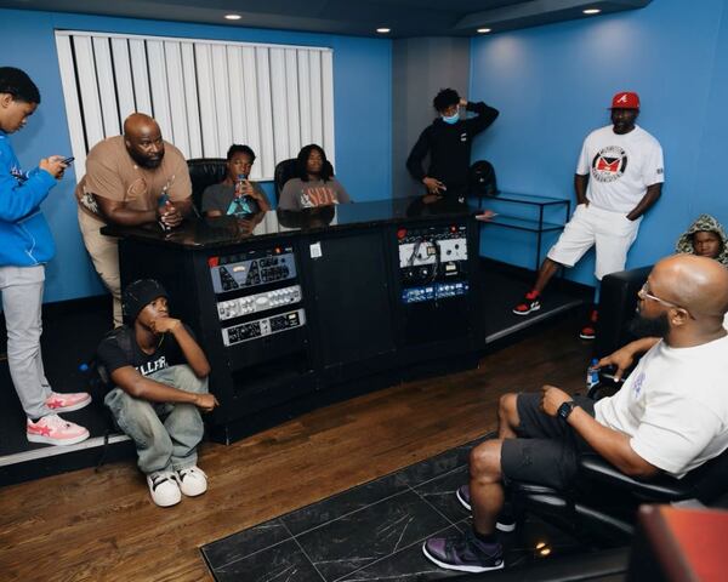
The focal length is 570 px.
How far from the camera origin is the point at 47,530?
2.28 metres

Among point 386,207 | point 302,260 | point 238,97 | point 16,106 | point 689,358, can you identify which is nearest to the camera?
point 689,358

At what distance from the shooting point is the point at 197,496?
250cm

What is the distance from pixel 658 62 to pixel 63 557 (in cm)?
461

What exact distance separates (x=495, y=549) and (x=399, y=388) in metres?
1.54

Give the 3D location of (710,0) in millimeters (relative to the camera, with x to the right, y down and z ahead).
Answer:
(2271, -1905, 3705)

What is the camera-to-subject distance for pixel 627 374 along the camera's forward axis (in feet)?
8.14

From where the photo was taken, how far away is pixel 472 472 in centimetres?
195

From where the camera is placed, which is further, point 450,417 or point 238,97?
point 238,97

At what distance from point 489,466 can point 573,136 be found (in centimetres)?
368

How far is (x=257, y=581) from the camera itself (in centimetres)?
203

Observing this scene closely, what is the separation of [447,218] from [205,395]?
174cm

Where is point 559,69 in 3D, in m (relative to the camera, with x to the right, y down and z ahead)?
(1.65, -1.86, 4.76)

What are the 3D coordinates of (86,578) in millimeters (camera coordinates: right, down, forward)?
(-1007, 1046, 2053)

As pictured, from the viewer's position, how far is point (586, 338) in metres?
4.30

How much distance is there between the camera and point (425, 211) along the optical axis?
11.4 feet

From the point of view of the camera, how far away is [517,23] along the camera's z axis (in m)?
4.68

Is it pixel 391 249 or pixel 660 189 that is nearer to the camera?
pixel 391 249

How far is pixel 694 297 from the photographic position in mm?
1585

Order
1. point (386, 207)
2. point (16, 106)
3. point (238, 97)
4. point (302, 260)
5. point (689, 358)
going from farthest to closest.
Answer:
point (238, 97) > point (386, 207) > point (302, 260) > point (16, 106) > point (689, 358)

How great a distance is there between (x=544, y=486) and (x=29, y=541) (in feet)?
6.46

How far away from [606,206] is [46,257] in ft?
12.2

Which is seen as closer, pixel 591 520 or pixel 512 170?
pixel 591 520
